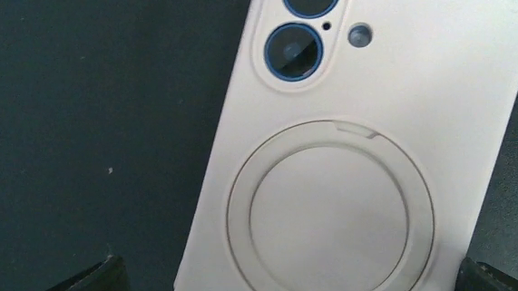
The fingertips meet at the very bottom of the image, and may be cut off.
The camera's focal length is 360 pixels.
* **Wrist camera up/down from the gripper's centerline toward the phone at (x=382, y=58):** up
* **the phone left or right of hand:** right
